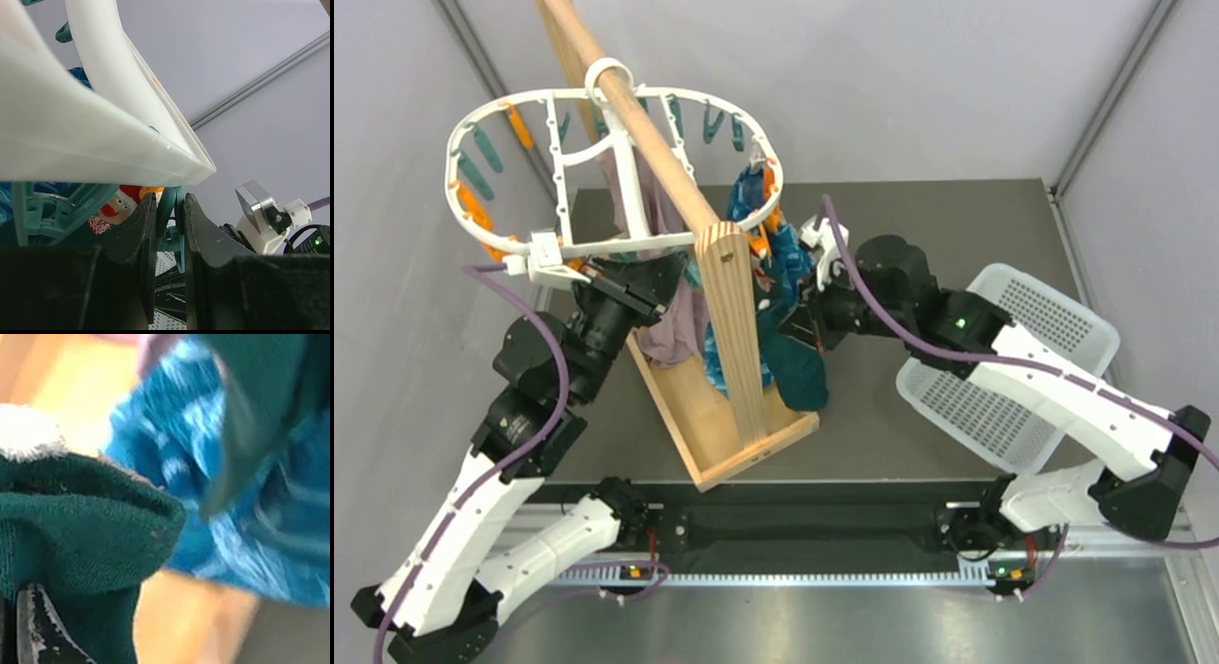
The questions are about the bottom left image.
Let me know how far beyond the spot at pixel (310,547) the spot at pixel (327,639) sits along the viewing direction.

approx. 10.6 cm

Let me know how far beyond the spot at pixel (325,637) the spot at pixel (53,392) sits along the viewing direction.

approx. 6.5 cm

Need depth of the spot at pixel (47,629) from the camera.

approx. 10.9 cm

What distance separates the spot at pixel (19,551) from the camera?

approx. 12.7 cm

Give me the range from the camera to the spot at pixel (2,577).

approx. 12.8 cm

